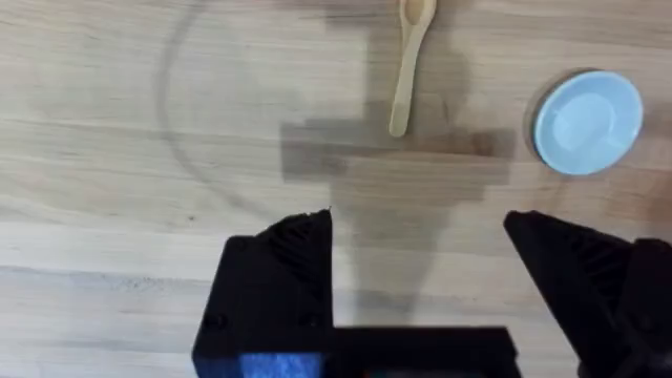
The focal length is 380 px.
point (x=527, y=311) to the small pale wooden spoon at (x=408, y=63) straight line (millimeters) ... 260
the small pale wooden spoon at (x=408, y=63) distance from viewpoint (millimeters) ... 287
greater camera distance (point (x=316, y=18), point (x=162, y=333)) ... point (x=162, y=333)
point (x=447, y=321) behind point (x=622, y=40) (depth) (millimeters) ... 91
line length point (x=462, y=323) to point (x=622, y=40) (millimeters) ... 271
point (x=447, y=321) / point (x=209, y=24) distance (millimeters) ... 333
